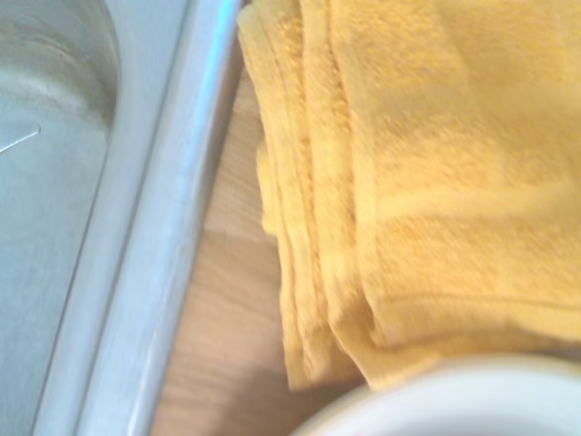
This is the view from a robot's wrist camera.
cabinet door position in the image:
can't see any cabinet door
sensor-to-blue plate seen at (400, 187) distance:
not found
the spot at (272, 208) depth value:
0.209 m
